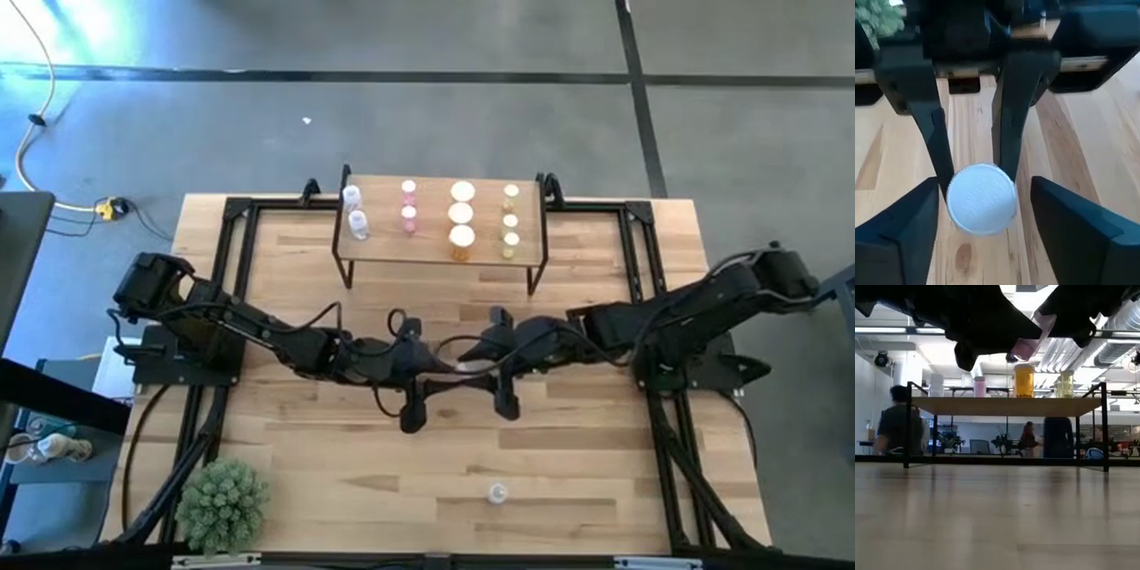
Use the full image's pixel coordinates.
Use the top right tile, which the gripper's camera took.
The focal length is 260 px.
How far would the fingers have to move in a straight line to touch the white cap seen at (980, 197)? [inches] Number only.
Answer:
0.6
